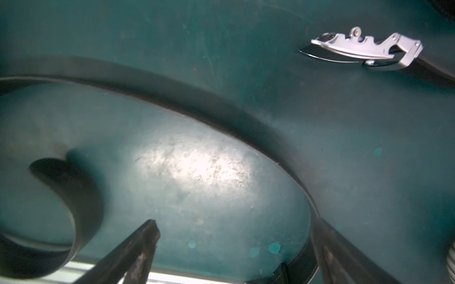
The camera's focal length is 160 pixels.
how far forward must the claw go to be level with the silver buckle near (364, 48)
Looks like 7.7cm.
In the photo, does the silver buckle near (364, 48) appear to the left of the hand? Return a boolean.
False
